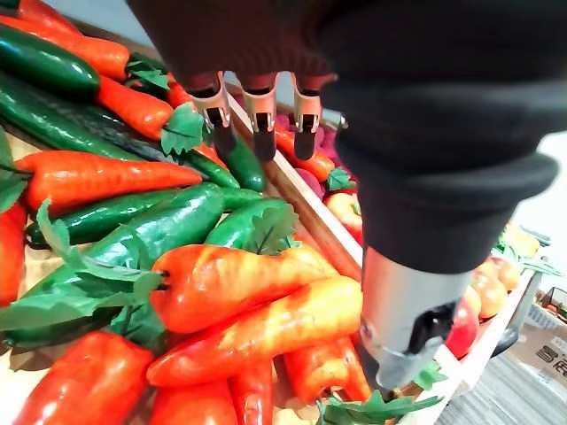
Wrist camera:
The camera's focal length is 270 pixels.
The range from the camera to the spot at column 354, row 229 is 14.7in.
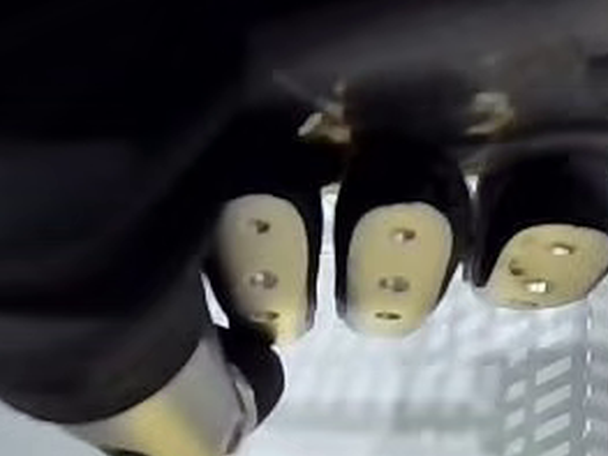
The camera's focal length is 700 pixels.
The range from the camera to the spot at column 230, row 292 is 3.8in.
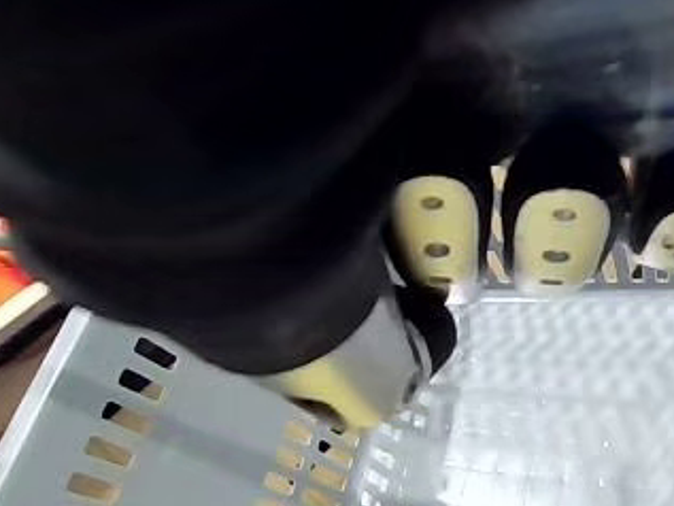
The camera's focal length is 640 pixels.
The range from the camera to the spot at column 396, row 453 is 13.1in.
